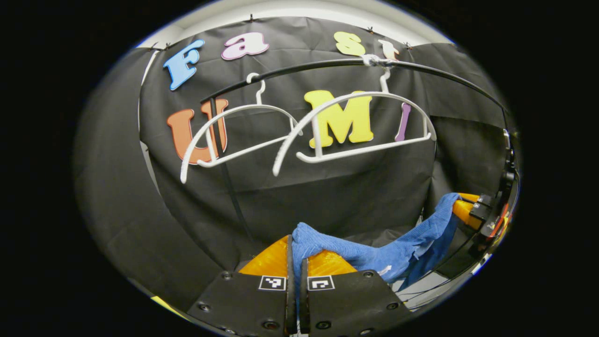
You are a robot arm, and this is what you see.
Query: What's the depth to the point at (395, 213)? In millimetres, please.
Result: 801 millimeters.
Query: Kindly provide the distance between the point at (404, 208) and the point at (208, 181). In millimetres, please.
Result: 1126 millimeters.
Query: Distance of the point at (218, 232) relative to the point at (387, 152)? In millimetres, please.
Result: 1043 millimeters.
Query: How far away from the viewer does the point at (218, 232) sit? In millimetres, please.
Result: 684 millimeters.
Query: What's the depth to the point at (387, 152)? In millimetres, please.
Result: 687 millimeters.
Query: How far does the camera sit from the point at (332, 231)? In millimetres, please.
Result: 829 millimeters.
Query: Give an estimate of the distance between the point at (332, 231) and the point at (293, 172). In millimetres, please.
Result: 512 millimeters.
